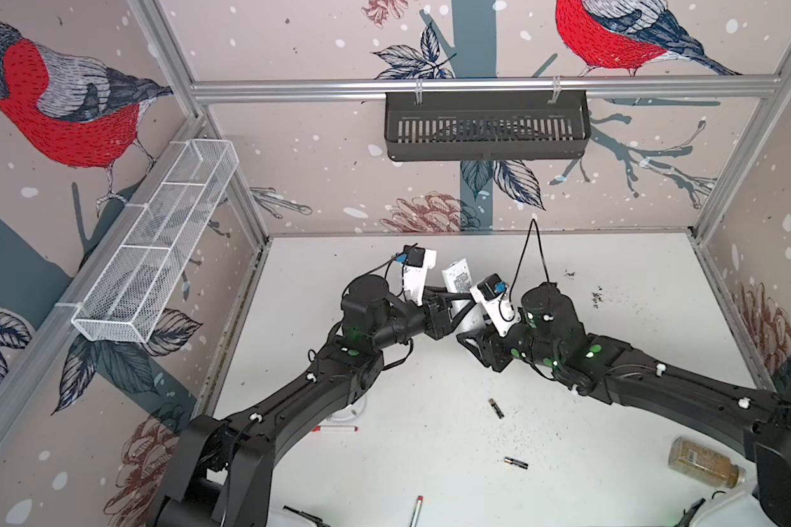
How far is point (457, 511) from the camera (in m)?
0.801
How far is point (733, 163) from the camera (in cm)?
109.7
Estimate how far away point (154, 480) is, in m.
0.860
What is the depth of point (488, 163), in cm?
114.7
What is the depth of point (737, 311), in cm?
112.3
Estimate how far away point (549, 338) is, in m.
0.635
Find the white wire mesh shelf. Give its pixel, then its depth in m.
(183, 203), 0.888 m
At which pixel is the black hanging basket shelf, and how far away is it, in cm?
(421, 124), 97.8 cm
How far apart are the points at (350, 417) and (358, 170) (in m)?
0.597
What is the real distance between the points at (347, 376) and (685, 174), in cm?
97.6
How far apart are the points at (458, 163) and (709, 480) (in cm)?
83.9
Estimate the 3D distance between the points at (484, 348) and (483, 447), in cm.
25.8
